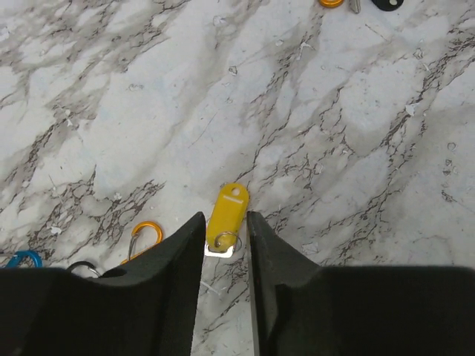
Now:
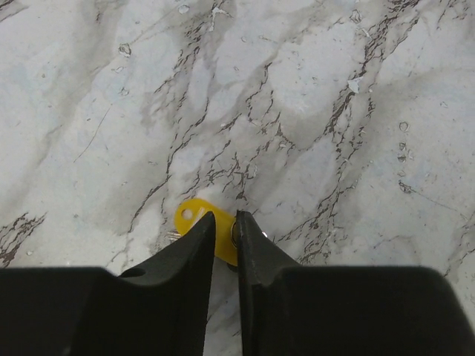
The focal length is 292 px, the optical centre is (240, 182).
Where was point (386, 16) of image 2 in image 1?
[446, 54]
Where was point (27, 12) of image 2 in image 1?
[170, 41]
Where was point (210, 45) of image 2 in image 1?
[296, 70]
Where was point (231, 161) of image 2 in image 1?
[303, 159]
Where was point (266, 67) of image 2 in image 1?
[338, 90]
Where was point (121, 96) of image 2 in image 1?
[226, 103]
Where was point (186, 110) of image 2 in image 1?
[273, 117]
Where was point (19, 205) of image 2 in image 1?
[149, 173]
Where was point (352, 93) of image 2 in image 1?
[408, 116]
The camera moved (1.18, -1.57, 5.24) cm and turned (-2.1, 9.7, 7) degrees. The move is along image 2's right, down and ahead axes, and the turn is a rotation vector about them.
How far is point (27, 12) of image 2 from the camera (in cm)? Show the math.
In image 1: (170, 41)
Lens distortion: small
Corrected for the turn = (170, 41) rotated by (2.1, -9.7, -7) degrees = (94, 32)
Shift in x = 94 - 27 = 67 px
Pixels from centre = 94 - 240 = -146 px
Depth = (focal length * move right - pixels from centre * move ahead) / shift = (292 * 1.18 - (-146) * 5.24) / 67 = (344.56 - (-765.04)) / 67 = 1109.6 / 67 = 16.6 cm
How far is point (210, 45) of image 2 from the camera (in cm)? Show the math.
In image 1: (296, 70)
Lens distortion: small
Corrected for the turn = (296, 70) rotated by (2.1, -9.7, -7) degrees = (232, 56)
Shift in x = 232 - 210 = 22 px
Pixels from centre = 232 - 240 = -8 px
Depth = (focal length * move right - pixels from centre * move ahead) / shift = (292 * 1.18 - (-8) * 5.24) / 22 = (344.56 - (-41.92)) / 22 = 386.48 / 22 = 17.6 cm
